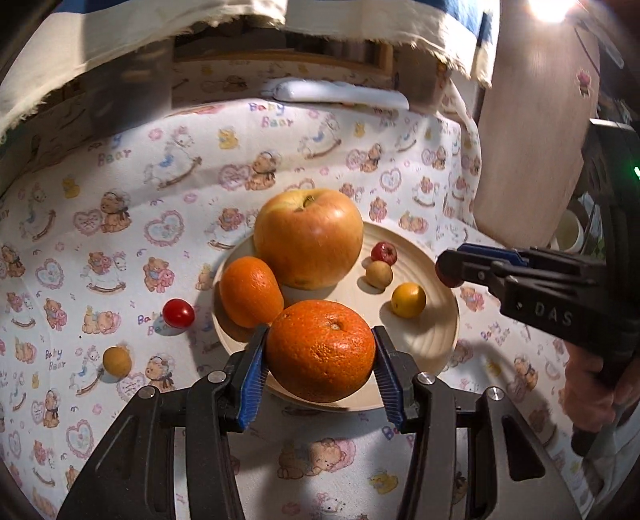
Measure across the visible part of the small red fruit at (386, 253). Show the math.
Actual size ~ 2.5 cm
Endpoints: (372, 249), (397, 256)
Size in pixels = sqrt((397 - 372)**2 + (256 - 249)**2) = 26 px
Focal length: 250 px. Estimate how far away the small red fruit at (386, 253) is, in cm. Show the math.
Distance = focal length * actual size / size in pixels = 250 * 2.5 / 26 = 24.0 cm
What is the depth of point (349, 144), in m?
0.223
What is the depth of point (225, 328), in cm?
15.0
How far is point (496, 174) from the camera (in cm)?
30.6
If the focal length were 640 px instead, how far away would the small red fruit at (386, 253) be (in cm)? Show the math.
Distance = focal length * actual size / size in pixels = 640 * 2.5 / 26 = 61.5 cm
